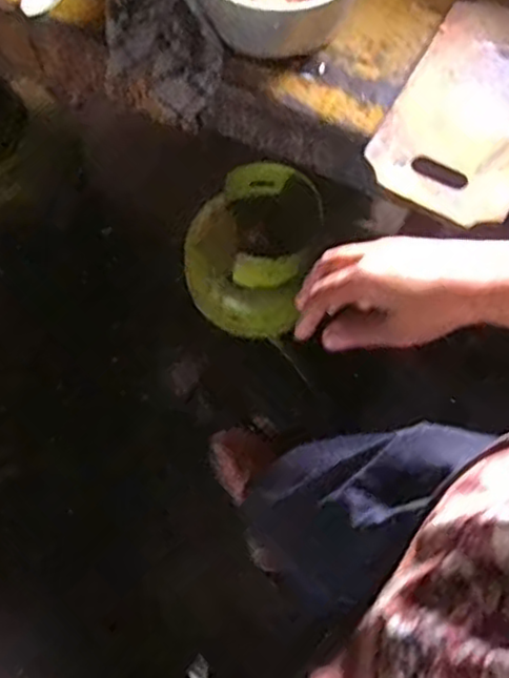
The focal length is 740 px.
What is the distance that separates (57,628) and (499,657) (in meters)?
1.23

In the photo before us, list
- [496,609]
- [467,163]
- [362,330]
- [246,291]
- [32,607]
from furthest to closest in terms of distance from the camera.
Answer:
[32,607] → [246,291] → [467,163] → [362,330] → [496,609]

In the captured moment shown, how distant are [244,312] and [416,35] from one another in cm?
55.4

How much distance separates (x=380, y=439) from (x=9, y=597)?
36.85 inches

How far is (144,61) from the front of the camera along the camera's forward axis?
81.2 centimetres

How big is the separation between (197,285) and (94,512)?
0.52m

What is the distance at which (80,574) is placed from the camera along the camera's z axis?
1.41m

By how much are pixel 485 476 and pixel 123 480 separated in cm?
116.7

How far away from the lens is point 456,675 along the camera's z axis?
0.980ft

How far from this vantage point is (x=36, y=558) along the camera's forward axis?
4.563 ft

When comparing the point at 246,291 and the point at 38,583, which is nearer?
the point at 246,291

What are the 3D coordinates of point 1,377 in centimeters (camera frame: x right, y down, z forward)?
(-49.5, 7.3, 144.6)

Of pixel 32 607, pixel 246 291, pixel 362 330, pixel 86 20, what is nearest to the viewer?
pixel 362 330

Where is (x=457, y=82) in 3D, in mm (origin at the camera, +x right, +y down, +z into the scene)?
(219, -277, 782)

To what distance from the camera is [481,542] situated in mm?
326

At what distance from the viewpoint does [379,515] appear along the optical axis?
60.6cm

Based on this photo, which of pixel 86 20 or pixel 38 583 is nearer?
pixel 86 20

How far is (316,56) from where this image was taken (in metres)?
0.81

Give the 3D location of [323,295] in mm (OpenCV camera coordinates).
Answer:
(46, -30, 501)

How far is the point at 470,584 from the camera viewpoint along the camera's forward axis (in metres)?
0.33

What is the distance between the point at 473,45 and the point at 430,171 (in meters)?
0.17

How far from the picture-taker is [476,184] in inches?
29.24

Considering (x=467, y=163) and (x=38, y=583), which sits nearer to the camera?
(x=467, y=163)
